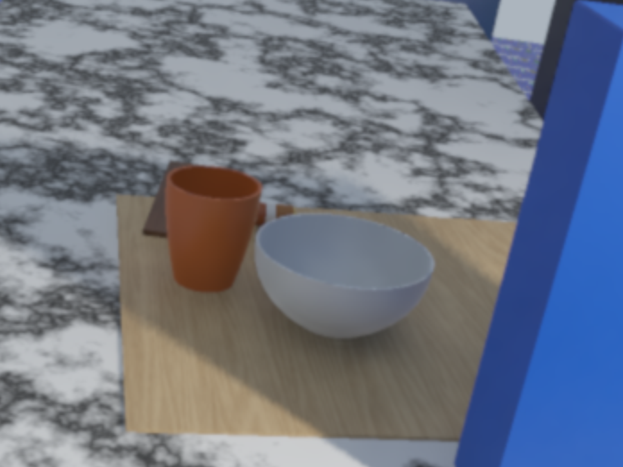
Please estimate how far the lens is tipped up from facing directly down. 68 deg
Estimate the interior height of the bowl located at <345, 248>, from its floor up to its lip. 3.4 centimeters
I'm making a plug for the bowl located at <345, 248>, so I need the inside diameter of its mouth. 8.6 centimeters
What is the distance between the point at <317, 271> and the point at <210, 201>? 7.9 centimeters
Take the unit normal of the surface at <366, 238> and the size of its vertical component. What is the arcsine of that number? 10 deg
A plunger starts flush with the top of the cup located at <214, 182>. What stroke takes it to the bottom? 5.2 centimeters
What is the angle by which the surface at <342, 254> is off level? 61 deg
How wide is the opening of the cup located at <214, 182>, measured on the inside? 4.5 centimeters
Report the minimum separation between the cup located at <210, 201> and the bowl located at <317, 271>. 0.6 centimeters
